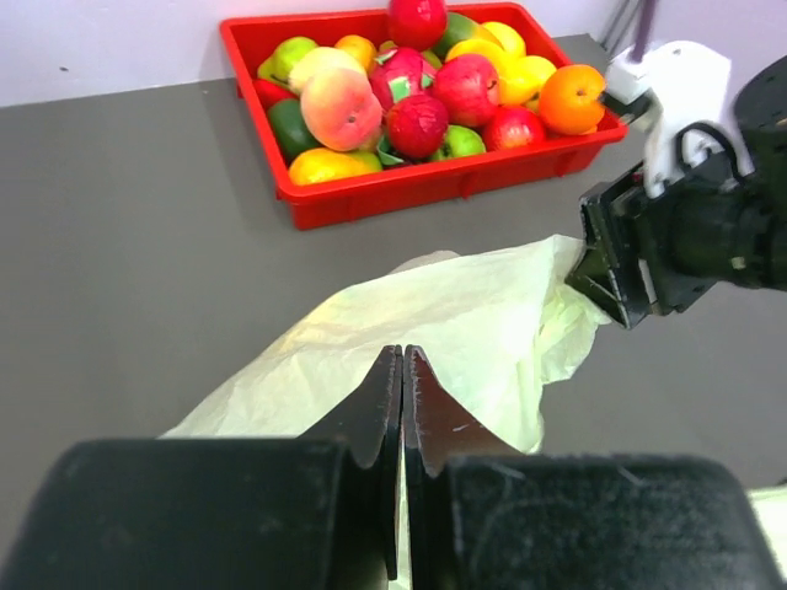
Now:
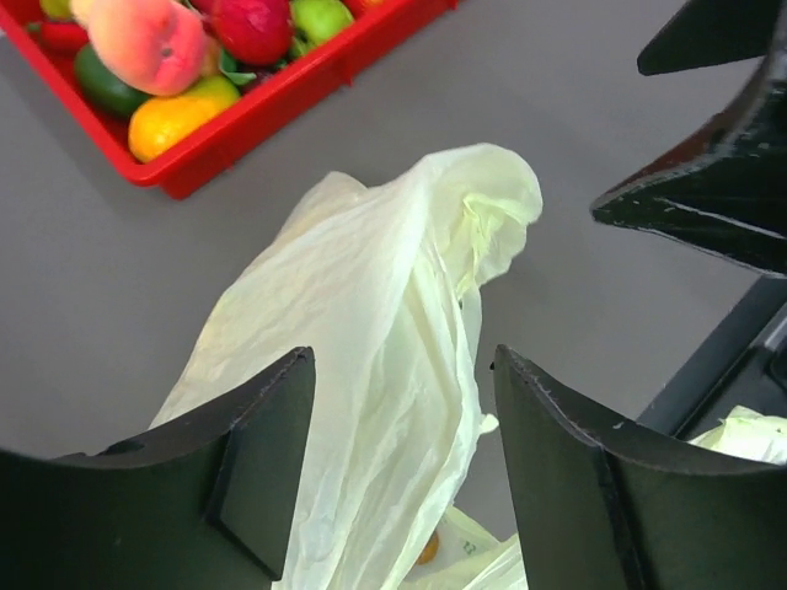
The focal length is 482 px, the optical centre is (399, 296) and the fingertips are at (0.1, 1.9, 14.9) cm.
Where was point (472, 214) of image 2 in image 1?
[560, 299]
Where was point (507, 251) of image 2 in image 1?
[573, 354]
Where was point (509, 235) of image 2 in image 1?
[579, 336]
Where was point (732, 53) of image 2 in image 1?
out of view
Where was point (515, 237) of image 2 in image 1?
[584, 339]
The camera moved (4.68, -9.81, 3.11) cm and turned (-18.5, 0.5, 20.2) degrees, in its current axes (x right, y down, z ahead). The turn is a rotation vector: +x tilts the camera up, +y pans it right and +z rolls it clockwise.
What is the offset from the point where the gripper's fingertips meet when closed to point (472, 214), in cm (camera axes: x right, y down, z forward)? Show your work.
In image 1: (560, 299)
Lens distortion: small
Corrected for the turn = (560, 299) rotated by (18.5, -0.5, -20.2) degrees = (529, 81)
Shift in y = 81 - 214 = -133 px
Pixels from centre = 81 - 296 = -215 px
Depth = (focal length * move down - pixels from centre * move ahead) / shift = (482 * (-9.81) - (-215) * 3.11) / (-133) = (-4728.42 - (-668.65)) / (-133) = -4059.77 / (-133) = 30.5 cm
Right of the camera = (x - centre x) * depth / focal length = (472 - 399) * 30.5 / 482 = 4.6 cm
Down from the camera = (y - centre y) * depth / focal length = (214 - 296) * 30.5 / 482 = -5.2 cm
From the fingertips = (right, down, depth) - fingertips = (4.6, -5.2, 30.5) - (0.1, 1.9, 14.9) = (4.5, -7.1, 15.6) cm
Between the fingers? no
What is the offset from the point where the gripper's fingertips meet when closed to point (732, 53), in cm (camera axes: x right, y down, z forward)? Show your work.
In image 1: out of view, so can't triangulate
Estimated depth: about 22.2 cm
Right of the camera: about 15.6 cm
Down from the camera: about -11.3 cm
From the fingertips = (right, down, depth) - fingertips = (15.6, -11.3, 22.2) - (0.1, 1.9, 14.9) = (15.5, -13.2, 7.3) cm
Between the fingers? no
